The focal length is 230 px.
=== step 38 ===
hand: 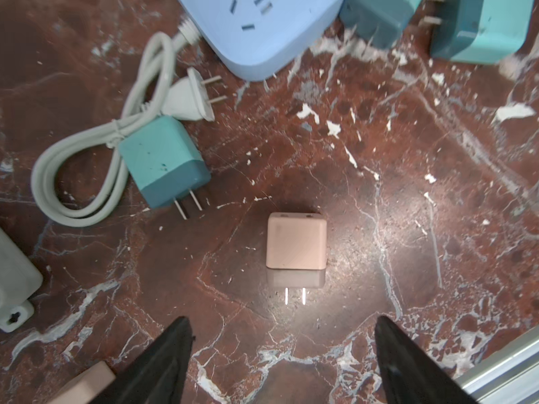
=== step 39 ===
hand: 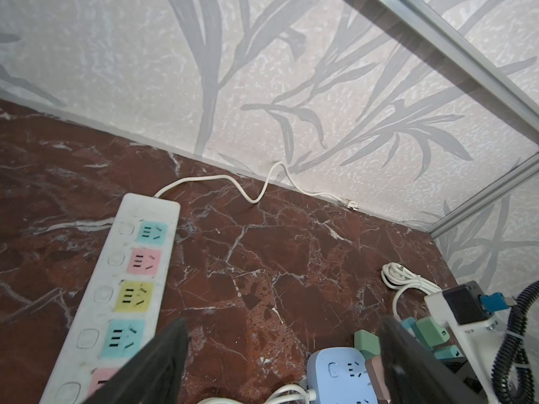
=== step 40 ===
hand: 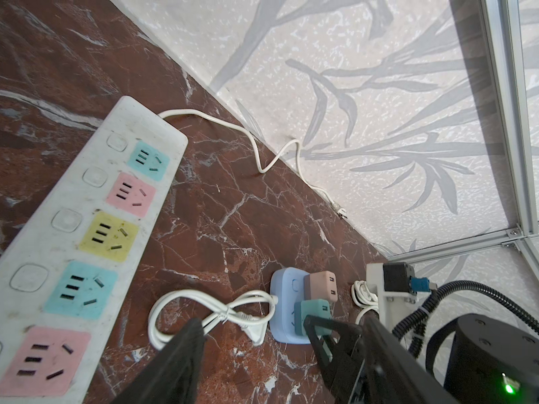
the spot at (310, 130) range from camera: 48.4 centimetres
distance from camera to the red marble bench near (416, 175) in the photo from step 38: 16.6 centimetres
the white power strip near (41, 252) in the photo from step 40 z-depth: 17.3 centimetres
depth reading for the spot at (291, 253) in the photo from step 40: 41.9 centimetres
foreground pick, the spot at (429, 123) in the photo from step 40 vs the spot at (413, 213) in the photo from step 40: the spot at (429, 123) in the photo from step 40
